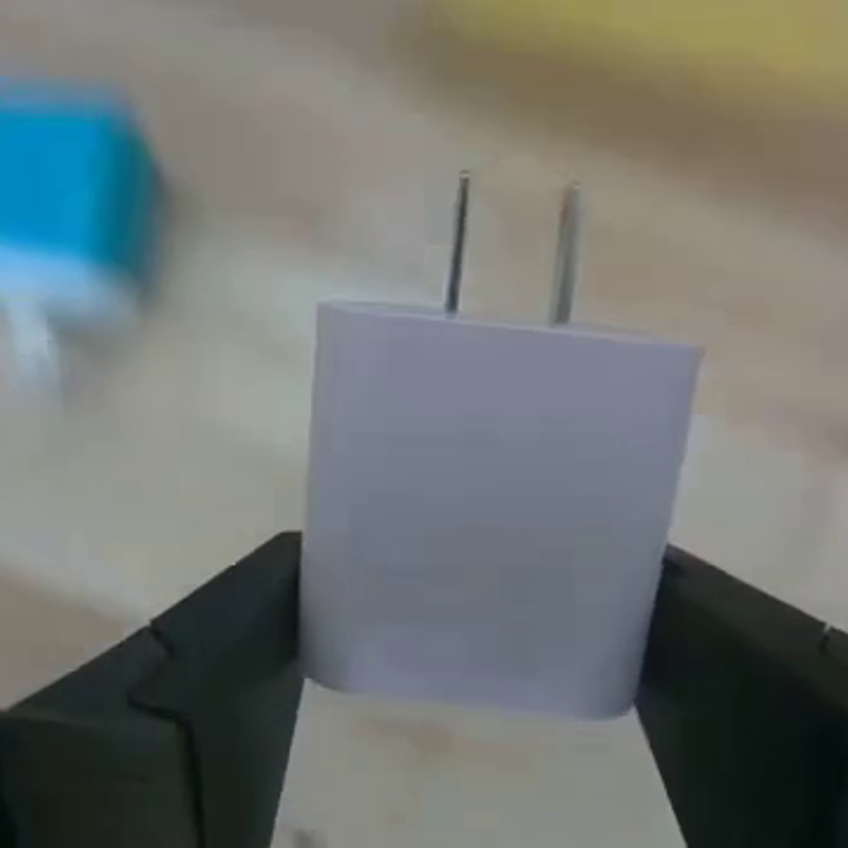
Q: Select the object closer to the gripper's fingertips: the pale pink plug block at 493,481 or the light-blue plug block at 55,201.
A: pale pink plug block
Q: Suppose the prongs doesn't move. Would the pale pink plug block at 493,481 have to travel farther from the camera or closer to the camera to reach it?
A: farther
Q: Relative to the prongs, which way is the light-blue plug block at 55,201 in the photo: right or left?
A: left
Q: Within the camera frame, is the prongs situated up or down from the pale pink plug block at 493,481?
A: up
